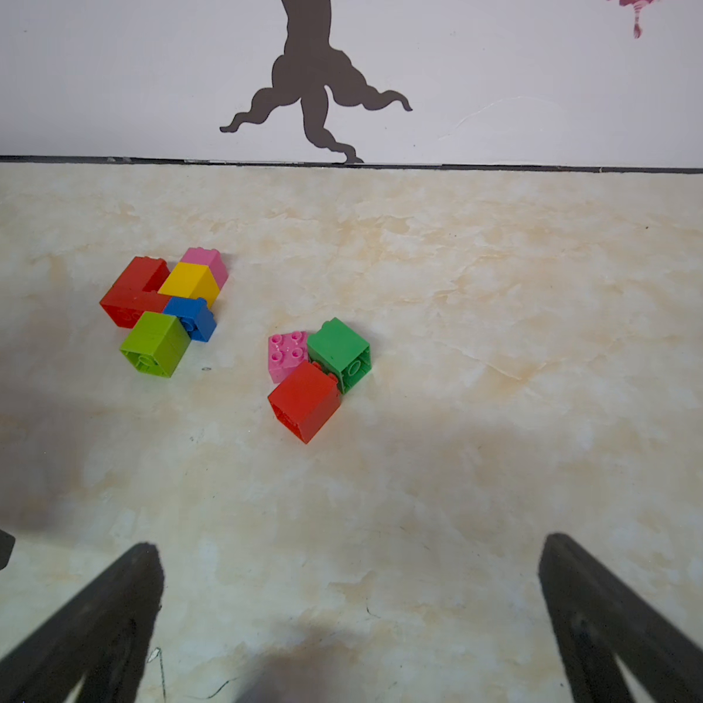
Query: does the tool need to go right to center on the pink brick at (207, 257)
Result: No
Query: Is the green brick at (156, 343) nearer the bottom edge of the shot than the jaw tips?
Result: No
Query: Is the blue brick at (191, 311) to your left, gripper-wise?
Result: Yes
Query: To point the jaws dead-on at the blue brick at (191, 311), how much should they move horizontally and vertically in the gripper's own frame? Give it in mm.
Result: Left 136 mm, down 41 mm
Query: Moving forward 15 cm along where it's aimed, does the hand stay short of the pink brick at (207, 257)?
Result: Yes
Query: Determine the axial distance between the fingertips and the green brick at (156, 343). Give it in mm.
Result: 216 mm
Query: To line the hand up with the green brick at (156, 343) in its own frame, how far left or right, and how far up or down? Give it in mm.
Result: Left 158 mm, down 56 mm
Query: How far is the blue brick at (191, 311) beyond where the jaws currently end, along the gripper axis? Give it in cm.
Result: 24.2 cm
